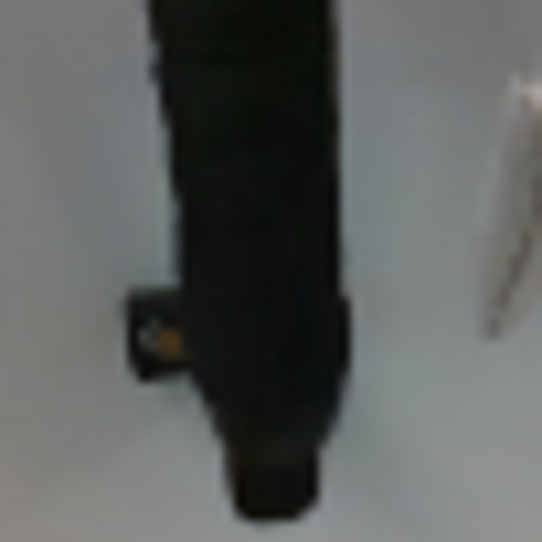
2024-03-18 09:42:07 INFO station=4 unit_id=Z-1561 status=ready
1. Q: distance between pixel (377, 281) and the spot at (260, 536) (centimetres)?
8.9 cm
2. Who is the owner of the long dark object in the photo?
The photo does not show who owns it, so I cannot tell.
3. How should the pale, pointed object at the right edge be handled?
Gently, avoiding its narrow tip.
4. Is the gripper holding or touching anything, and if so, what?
I cannot see the gripper clearly enough to tell whether it is holding or touching anything.
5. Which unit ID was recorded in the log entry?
Z-1561
